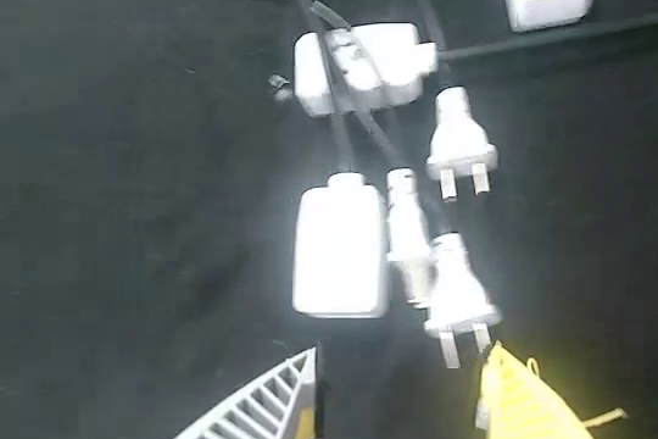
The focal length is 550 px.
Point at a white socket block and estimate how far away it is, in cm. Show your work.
Pixel: (340, 249)
Edges: (340, 172), (340, 317)
Span in the image = 317 - 172 = 145 px
Physical span ≈ 5.4 cm
Depth = focal length * physical span / span in the image = 550 * 5.4 / 145 = 20.5 cm
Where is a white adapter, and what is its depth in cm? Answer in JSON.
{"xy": [366, 60], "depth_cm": 22.1}
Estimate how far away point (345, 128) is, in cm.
23.5
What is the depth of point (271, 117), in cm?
24.8
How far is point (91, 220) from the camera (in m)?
0.257
